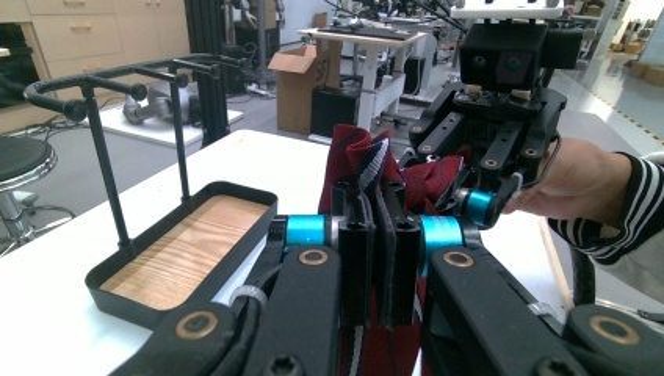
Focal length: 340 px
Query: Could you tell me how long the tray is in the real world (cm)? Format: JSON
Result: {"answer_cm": 20.6}
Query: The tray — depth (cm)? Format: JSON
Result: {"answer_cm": 32.9}
